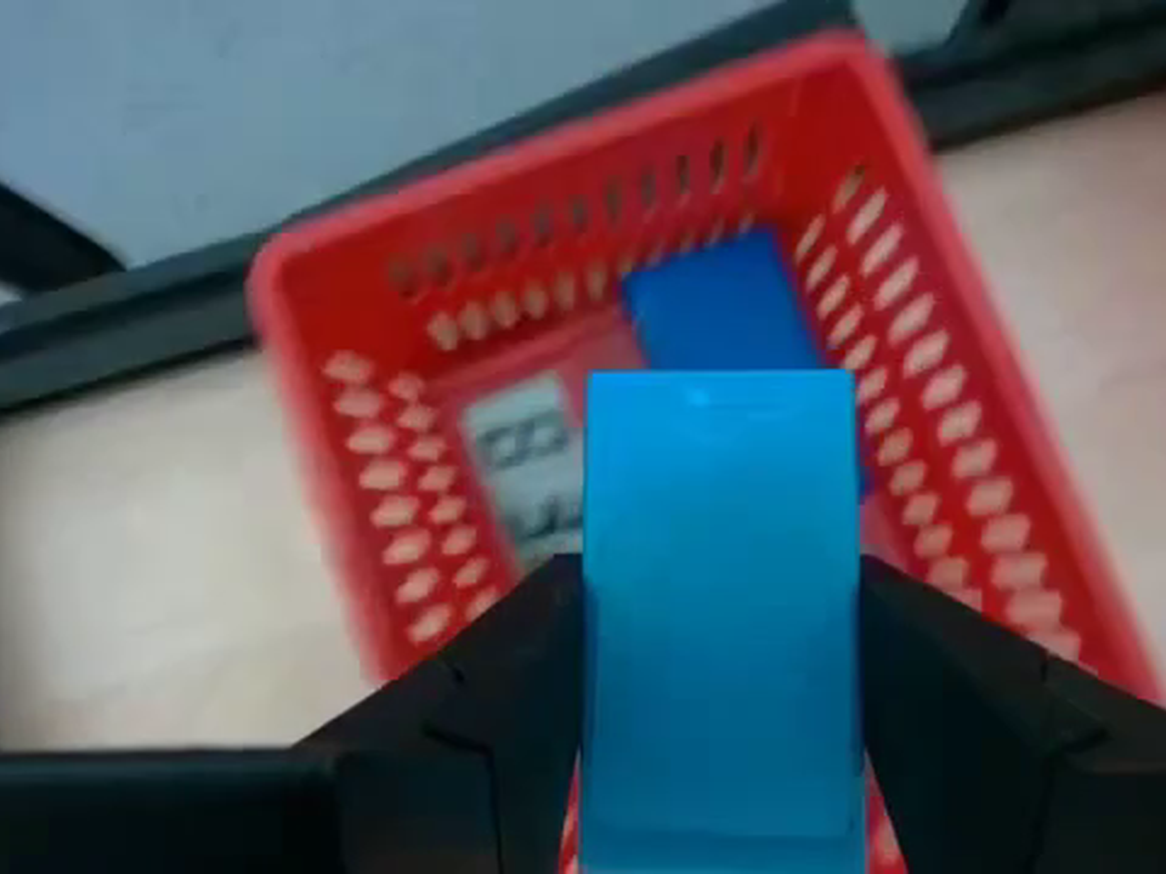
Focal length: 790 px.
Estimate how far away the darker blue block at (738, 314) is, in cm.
17.0
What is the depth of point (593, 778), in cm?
9.1
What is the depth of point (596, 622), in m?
0.094
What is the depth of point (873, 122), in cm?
13.0
